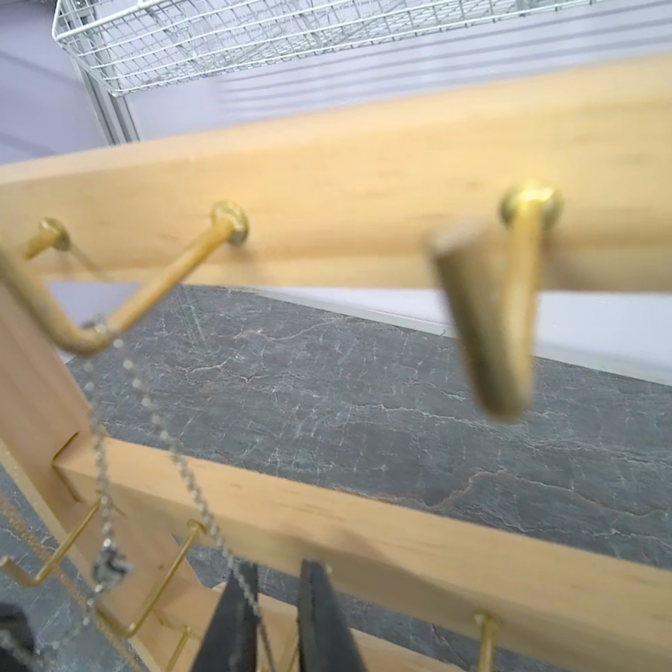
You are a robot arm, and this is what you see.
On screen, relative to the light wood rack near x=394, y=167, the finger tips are lower.
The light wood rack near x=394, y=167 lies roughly 0.08 m from the fingertips.
